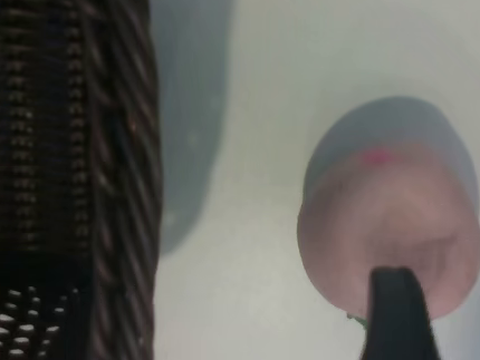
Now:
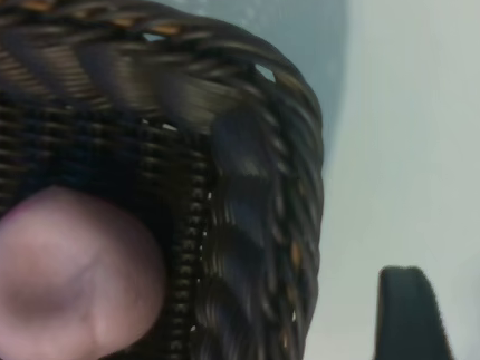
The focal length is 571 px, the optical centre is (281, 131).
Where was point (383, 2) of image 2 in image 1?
out of view
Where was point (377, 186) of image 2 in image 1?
[313, 29]
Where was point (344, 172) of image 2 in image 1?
[274, 17]
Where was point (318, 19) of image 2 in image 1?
out of view
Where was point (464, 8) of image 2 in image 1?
out of view
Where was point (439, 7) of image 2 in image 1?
out of view
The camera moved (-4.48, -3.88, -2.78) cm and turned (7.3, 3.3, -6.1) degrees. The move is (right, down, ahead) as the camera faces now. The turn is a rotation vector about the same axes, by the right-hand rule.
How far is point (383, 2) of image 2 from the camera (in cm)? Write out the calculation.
Match in image 1: out of view, so can't triangulate
Estimated depth: about 27.9 cm
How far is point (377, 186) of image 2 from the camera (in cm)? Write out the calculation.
Match in image 1: (313, 29)
Lens distortion: small
Corrected for the turn = (313, 29) rotated by (-7.3, -3.3, 6.1) degrees = (287, 105)
Parallax in x = 287 - 377 = -90 px
Pixels from centre = 287 - 281 = 6 px
Depth = (focal length * move right - pixels from centre * move ahead) / parallax = (571 * (-4.48) - 6 * (-2.78)) / (-90) = (-2558.08 - (-16.68)) / (-90) = -2541.4 / (-90) = 28.2 cm
